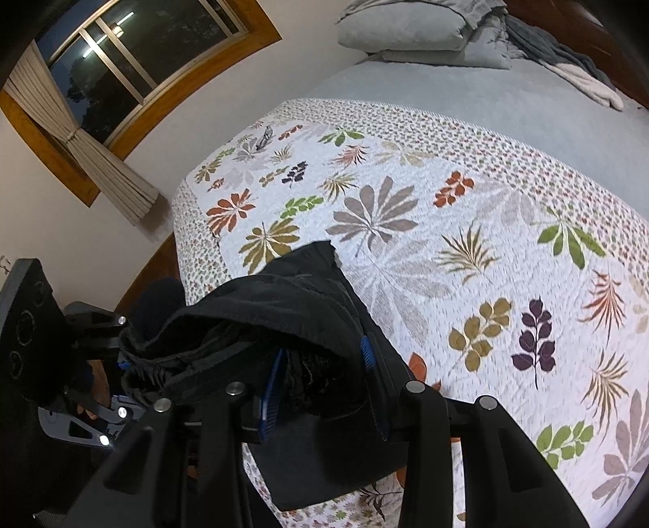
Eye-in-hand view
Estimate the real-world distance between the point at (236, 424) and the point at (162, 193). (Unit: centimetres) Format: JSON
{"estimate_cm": 175.2}
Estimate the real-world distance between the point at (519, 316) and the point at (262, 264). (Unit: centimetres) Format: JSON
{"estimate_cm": 42.7}
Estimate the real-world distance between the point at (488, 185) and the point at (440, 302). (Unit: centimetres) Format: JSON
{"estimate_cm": 24.4}
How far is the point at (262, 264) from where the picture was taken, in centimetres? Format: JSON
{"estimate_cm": 46.1}
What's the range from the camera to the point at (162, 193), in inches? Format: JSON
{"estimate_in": 52.4}
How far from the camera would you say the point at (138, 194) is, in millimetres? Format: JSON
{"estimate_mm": 1104}
